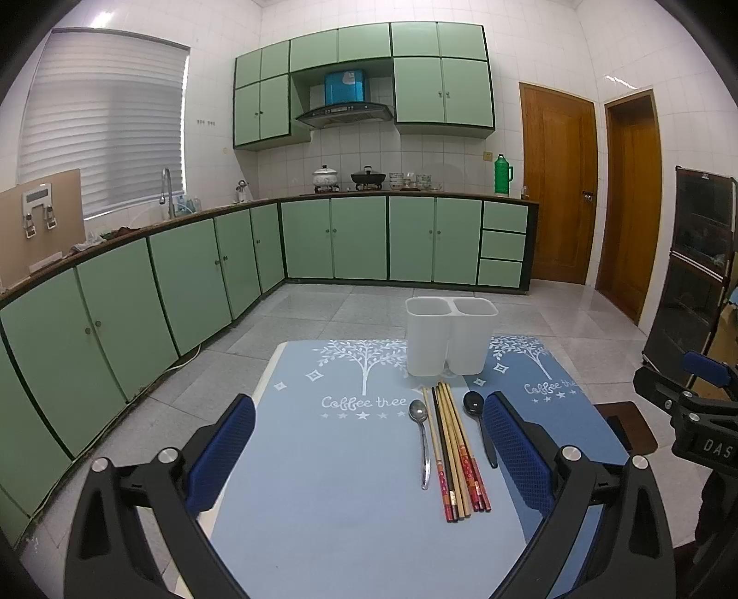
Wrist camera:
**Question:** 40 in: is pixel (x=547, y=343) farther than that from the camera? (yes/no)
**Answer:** Yes.

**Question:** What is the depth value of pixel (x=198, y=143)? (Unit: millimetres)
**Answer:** Approximately 1723 mm.

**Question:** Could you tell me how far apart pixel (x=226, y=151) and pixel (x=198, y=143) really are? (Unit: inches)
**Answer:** Approximately 15.3 in.

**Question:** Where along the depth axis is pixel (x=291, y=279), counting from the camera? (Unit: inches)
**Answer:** Approximately 98.9 in.

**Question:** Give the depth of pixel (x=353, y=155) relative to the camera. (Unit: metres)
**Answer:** Approximately 2.413 m.

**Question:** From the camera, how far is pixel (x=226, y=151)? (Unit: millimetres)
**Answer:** Approximately 2089 mm.

